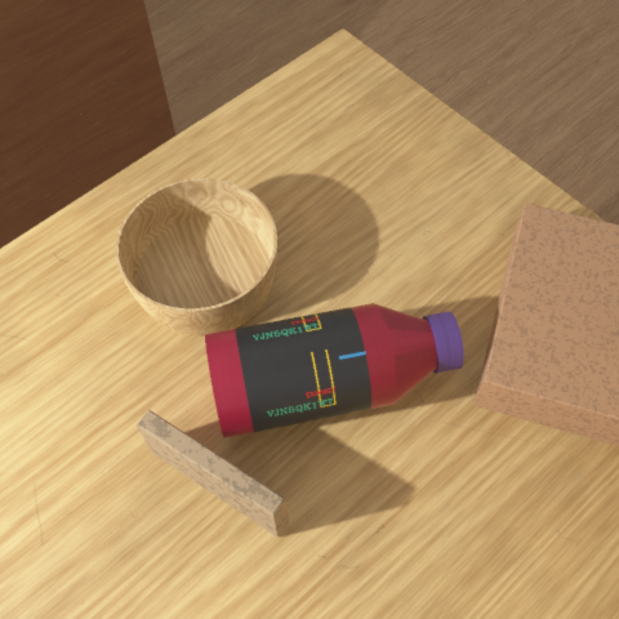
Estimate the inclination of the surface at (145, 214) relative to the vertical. Approximately 4°.
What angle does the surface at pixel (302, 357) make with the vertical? Approximately 77°.
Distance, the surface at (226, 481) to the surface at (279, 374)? Approximately 5 centimeters.
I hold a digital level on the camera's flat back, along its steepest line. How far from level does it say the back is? Approximately 30°.
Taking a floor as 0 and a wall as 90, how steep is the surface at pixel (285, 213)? Approximately 0°.
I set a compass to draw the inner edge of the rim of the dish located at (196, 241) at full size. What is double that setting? Approximately 8 centimeters.
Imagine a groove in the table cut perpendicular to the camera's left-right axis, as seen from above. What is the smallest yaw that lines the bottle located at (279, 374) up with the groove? Approximately 80°.
